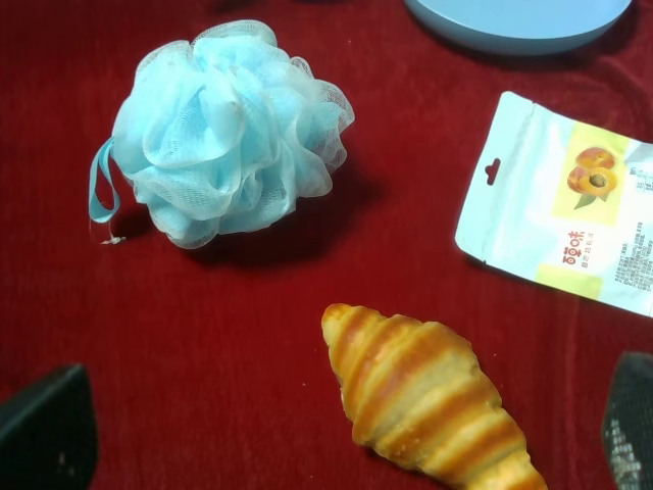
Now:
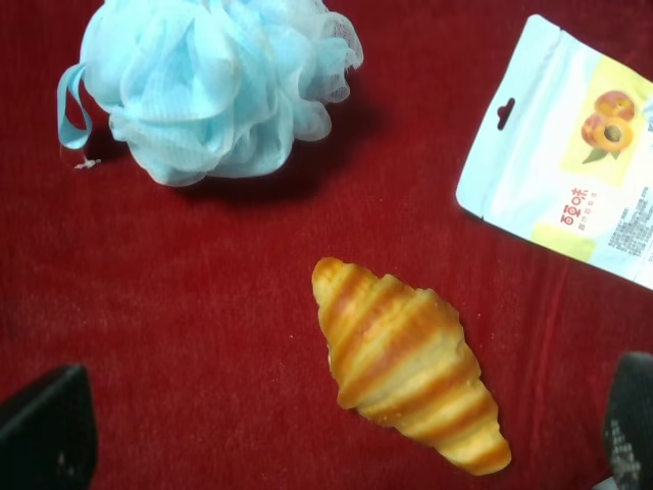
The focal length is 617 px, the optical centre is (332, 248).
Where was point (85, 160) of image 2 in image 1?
[111, 237]
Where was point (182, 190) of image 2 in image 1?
[197, 255]
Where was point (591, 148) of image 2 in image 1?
[579, 195]
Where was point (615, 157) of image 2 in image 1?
[604, 200]
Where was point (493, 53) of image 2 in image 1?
[477, 135]
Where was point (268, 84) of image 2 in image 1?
[271, 132]
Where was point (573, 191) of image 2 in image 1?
[570, 234]
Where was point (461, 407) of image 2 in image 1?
[482, 429]
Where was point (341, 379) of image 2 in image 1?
[354, 411]
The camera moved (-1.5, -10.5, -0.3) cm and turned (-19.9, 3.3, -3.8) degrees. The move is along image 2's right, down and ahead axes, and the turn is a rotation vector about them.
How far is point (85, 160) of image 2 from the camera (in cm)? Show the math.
Same point in image 1: (111, 237)
Lens distortion: small
With the camera's turn undone = (111, 237) rotated by (19.9, -3.3, 3.8) degrees = (60, -9)
Parallax in y = -9 - 160 = -169 px
Pixels from centre = -9 - 248 = -257 px
Depth = (focal length * move down - pixels from centre * move ahead) / parallax = (617 * (-10.5) - (-257) * (-0.3)) / (-169) = (-6478.5 - 77.1) / (-169) = -6555.6 / (-169) = 38.8 cm
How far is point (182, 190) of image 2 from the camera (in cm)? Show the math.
Same point in image 1: (197, 255)
Lens distortion: small
With the camera's turn undone = (197, 255) rotated by (19.9, -3.3, 3.8) degrees = (157, 20)
Parallax in y = 20 - 190 = -170 px
Pixels from centre = 20 - 248 = -228 px
Depth = (focal length * move down - pixels from centre * move ahead) / parallax = (617 * (-10.5) - (-228) * (-0.3)) / (-170) = (-6478.5 - 68.4) / (-170) = -6546.9 / (-170) = 38.5 cm
